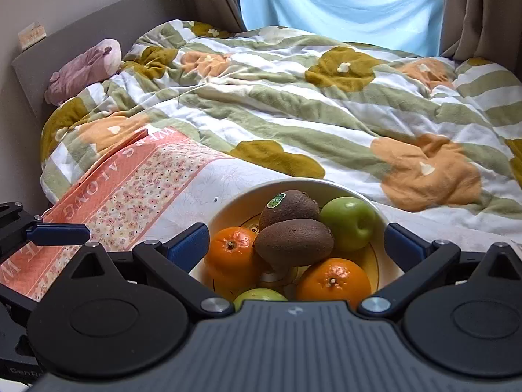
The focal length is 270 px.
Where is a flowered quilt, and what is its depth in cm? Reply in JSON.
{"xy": [444, 140], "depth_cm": 62.3}
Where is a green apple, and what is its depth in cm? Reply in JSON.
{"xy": [350, 219], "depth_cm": 23.5}
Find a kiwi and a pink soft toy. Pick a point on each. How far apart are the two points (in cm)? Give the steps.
Kiwi: at (299, 242), depth: about 20.8 cm
Pink soft toy: at (99, 63), depth: about 86.3 cm
Difference in the image plane: about 92.4 cm
Depth difference = 86.3 - 20.8 = 65.5 cm
Straight-line distance = sqrt(difference in the image plane^2 + depth difference^2) = sqrt(92.4^2 + 65.5^2) = 113.3 cm
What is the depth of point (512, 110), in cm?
66.2
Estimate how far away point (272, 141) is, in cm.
69.8
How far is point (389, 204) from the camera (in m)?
0.52
